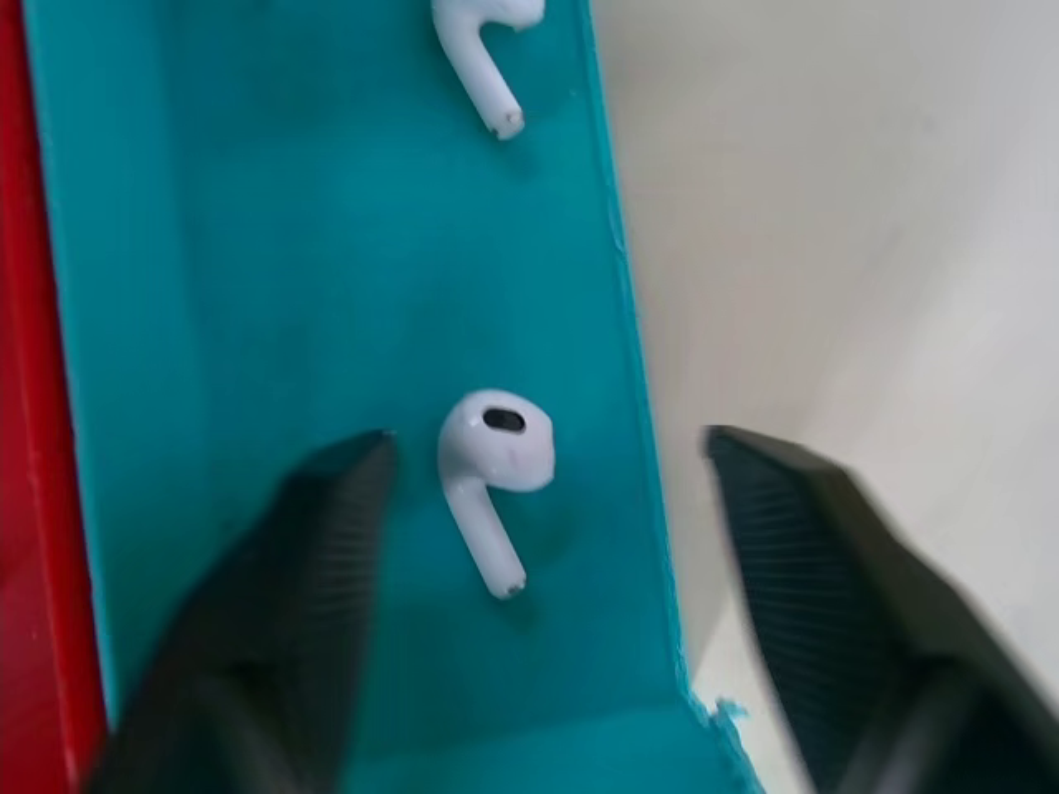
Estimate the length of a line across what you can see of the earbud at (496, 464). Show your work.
Physical span ≈ 3.7 cm
Opposite edges: (496, 391), (496, 596)
Apparent span = 596 - 391 = 205 px
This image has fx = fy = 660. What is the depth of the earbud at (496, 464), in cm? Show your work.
Distance = focal length * physical span / apparent span = 660 * 3.7 / 205 = 11.9 cm
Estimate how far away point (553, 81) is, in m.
0.13
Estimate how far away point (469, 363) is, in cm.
12.4
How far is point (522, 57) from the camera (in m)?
0.13
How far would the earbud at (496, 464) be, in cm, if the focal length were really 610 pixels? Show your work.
Distance = focal length * physical span / apparent span = 610 * 3.7 / 205 = 11.0 cm
